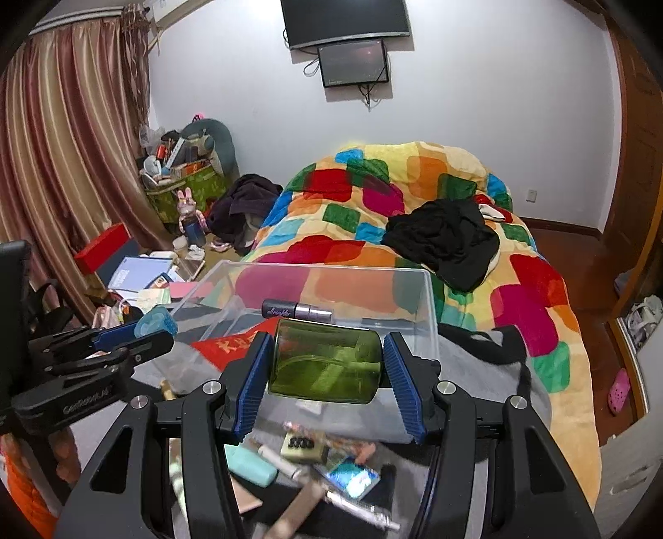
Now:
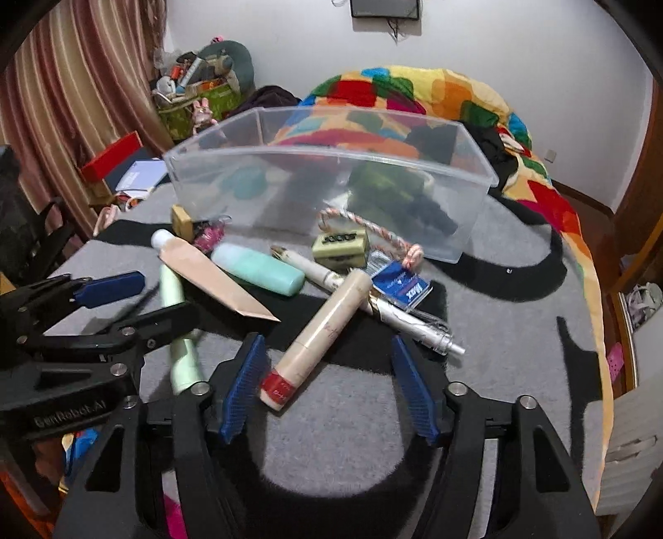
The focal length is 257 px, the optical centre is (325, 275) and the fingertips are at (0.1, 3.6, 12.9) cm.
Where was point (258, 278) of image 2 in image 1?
[241, 470]
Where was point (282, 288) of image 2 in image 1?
[261, 481]
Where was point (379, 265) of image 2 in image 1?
[337, 460]
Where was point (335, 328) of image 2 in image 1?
[299, 522]
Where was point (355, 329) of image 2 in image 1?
[320, 511]
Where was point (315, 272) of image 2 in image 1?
[285, 469]
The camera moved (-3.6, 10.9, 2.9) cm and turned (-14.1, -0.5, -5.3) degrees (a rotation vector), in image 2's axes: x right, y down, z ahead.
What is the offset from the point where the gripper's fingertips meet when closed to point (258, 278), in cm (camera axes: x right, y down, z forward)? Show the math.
Match in image 1: (241, 470)
Lens distortion: too large to triangulate
Estimated depth ~ 15.8 cm
Right of the camera = (x - centre x) * depth / focal length = (258 - 325) * 15.8 / 257 = -4.1 cm
Down from the camera = (y - centre y) * depth / focal length = (278 - 275) * 15.8 / 257 = 0.2 cm
From the fingertips = (right, down, depth) - fingertips = (-4.1, 0.2, 15.8) - (0.1, 3.6, 12.9) = (-4.2, -3.4, 2.9) cm
Between the fingers? no
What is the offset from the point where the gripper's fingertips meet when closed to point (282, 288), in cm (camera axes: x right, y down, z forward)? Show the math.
Match in image 1: (261, 481)
Lens distortion: too large to triangulate
Estimated depth ~ 15.3 cm
Right of the camera = (x - centre x) * depth / focal length = (282 - 325) * 15.3 / 257 = -2.6 cm
Down from the camera = (y - centre y) * depth / focal length = (288 - 275) * 15.3 / 257 = 0.8 cm
From the fingertips = (right, down, depth) - fingertips = (-2.6, 0.8, 15.3) - (0.1, 3.6, 12.9) = (-2.7, -2.8, 2.4) cm
Between the fingers? no
